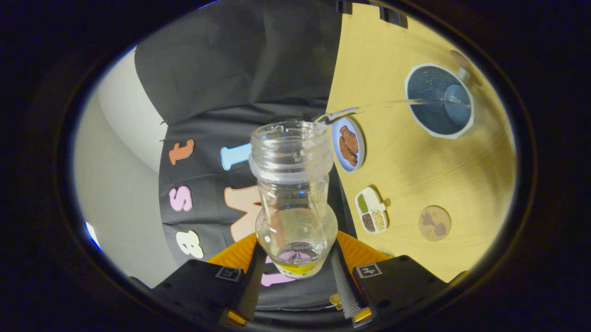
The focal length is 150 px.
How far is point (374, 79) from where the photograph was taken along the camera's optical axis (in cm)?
26.9

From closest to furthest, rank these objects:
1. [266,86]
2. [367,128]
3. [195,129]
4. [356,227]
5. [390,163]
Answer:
[390,163] → [367,128] → [356,227] → [266,86] → [195,129]

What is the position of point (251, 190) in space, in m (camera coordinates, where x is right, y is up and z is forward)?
(-0.264, -0.118, 0.787)

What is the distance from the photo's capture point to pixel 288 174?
0.234 ft

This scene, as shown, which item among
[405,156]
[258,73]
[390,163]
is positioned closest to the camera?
[405,156]

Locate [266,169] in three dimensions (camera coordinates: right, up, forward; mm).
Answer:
(-16, 1, 72)

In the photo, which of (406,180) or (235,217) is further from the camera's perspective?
(235,217)

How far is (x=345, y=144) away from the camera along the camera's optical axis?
51.0 cm

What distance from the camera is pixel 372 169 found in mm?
405

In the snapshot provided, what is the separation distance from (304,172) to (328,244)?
7.1 centimetres

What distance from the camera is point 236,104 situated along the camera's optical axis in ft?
3.239

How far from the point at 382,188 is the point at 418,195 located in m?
0.135

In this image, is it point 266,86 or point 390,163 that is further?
point 266,86

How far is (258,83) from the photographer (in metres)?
0.818

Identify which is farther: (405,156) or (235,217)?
(235,217)

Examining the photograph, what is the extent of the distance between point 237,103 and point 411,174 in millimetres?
1181

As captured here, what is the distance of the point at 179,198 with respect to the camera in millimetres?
840

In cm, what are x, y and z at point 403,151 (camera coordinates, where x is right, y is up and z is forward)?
(22.1, 5.0, 26.6)

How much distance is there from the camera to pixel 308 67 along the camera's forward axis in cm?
71.6

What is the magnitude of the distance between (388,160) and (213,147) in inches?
41.37

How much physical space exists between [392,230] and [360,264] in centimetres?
35.5

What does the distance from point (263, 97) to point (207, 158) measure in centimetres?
63.5

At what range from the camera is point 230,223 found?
0.742 metres
